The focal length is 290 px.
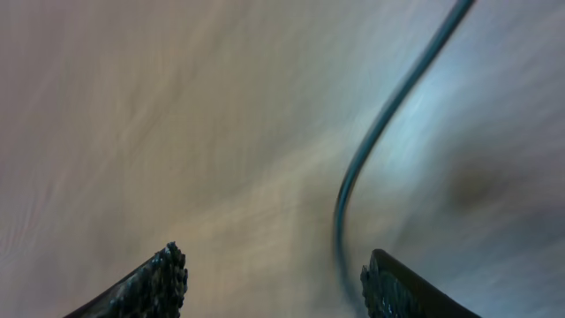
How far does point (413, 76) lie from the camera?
140 mm

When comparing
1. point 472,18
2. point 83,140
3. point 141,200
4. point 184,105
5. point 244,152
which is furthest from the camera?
point 83,140

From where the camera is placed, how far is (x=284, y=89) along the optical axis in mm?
175

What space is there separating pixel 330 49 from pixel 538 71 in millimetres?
93

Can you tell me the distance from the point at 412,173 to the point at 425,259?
0.04 meters

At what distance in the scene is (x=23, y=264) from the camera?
0.35m

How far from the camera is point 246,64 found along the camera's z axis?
0.614ft

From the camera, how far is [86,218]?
0.28 m

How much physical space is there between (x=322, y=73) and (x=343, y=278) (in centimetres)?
11.6

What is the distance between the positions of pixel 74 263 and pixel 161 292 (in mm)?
297

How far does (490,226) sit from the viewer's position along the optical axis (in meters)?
0.13

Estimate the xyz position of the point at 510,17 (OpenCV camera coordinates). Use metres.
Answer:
(0.099, -0.061, 0.122)

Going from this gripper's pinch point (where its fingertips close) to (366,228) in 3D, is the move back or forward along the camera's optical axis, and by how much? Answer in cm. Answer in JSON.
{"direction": "forward", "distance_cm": 5.9}

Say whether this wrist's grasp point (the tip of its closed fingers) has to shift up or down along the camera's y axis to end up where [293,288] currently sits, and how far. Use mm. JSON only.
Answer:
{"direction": "down", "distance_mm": 45}

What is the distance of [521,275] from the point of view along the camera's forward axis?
123 mm

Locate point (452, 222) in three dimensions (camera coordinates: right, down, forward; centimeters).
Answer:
(8.2, 3.0, 13.5)

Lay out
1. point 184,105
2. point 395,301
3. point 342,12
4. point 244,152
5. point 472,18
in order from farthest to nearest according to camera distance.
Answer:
point 184,105
point 244,152
point 342,12
point 472,18
point 395,301

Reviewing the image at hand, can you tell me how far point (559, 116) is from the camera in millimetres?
116

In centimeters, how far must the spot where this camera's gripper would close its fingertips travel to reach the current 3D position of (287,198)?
8.2

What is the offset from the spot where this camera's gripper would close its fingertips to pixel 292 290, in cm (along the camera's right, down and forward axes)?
(0.8, 4.7, 8.1)

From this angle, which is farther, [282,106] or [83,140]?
[83,140]

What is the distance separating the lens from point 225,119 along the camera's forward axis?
19.7 centimetres

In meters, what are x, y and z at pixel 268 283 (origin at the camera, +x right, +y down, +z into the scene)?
(-0.007, 0.080, 0.184)

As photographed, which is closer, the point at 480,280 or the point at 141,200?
the point at 480,280

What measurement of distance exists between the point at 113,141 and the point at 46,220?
0.16 meters

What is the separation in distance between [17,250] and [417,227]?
1.516ft

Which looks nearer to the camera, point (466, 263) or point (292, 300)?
point (466, 263)
